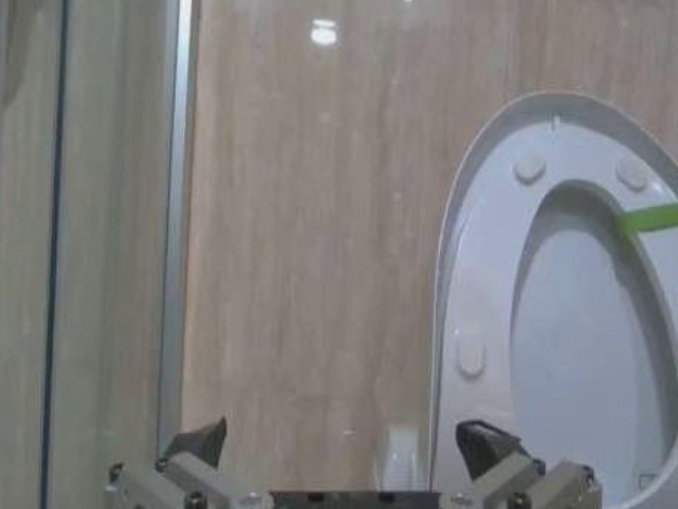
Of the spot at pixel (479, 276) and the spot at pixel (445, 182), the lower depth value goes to the spot at pixel (479, 276).
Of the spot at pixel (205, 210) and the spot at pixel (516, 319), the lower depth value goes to the spot at pixel (516, 319).
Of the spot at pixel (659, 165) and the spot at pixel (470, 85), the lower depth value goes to the spot at pixel (659, 165).
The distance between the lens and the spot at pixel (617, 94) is 94 cm.
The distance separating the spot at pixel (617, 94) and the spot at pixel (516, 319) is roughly 51 cm.
